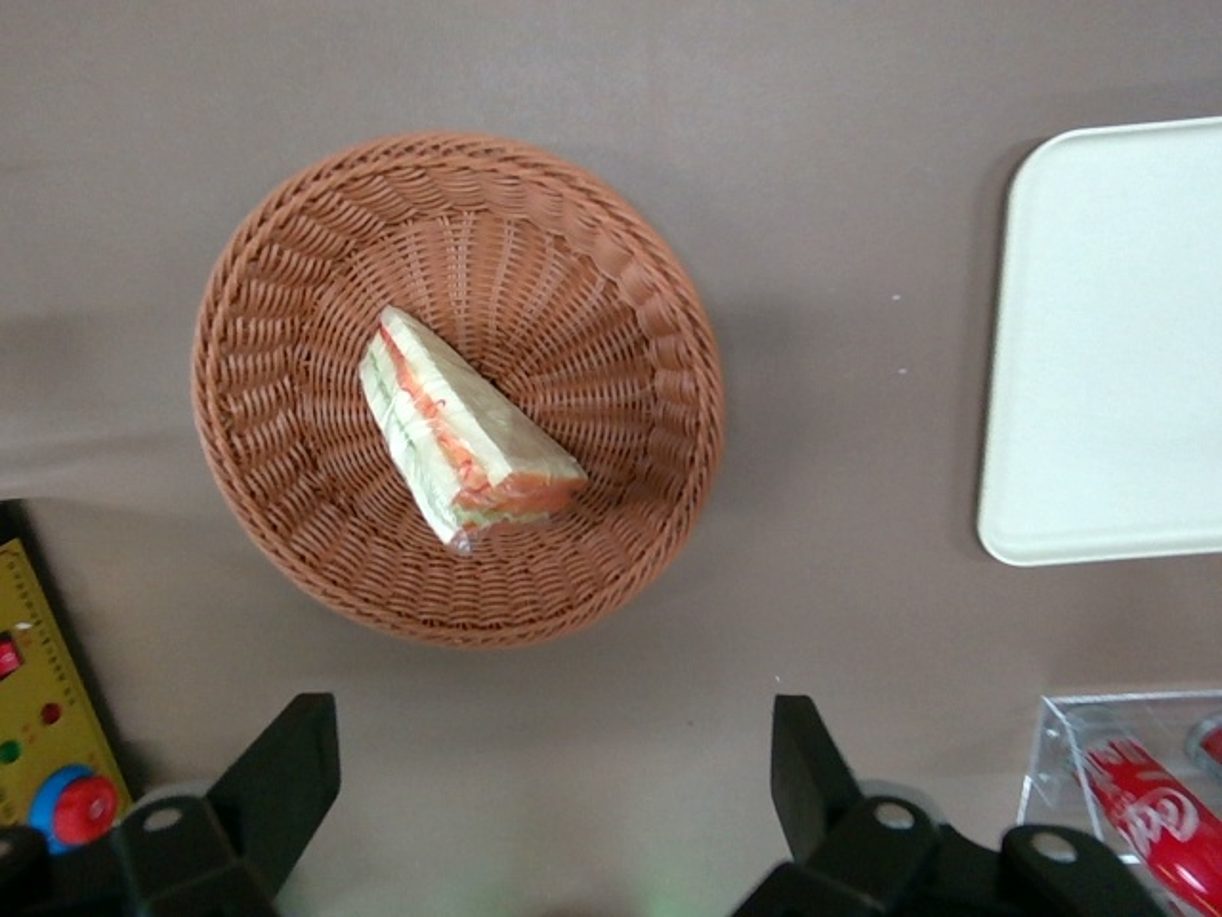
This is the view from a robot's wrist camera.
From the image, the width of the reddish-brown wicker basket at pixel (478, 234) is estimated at 28.9 cm.
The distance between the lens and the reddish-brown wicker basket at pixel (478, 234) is 41.5 cm.
